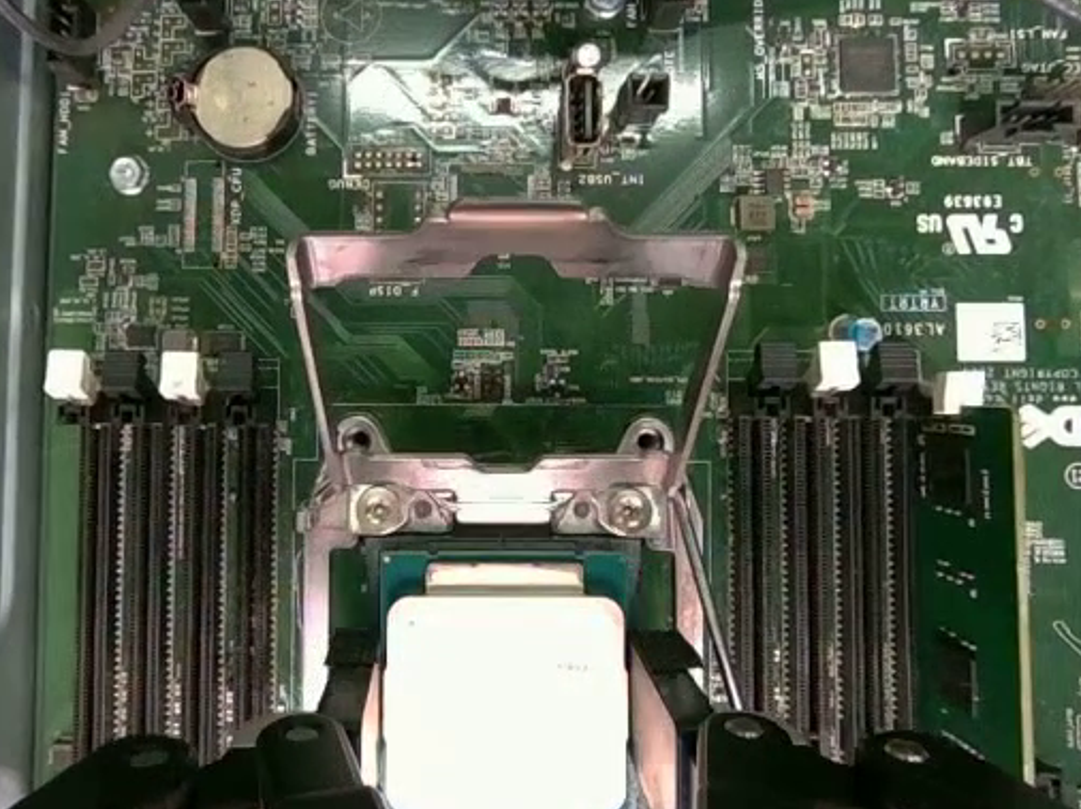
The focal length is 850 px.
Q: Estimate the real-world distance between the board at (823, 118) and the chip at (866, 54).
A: 0.016 meters.
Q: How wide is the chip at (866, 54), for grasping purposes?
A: 0.011 meters.
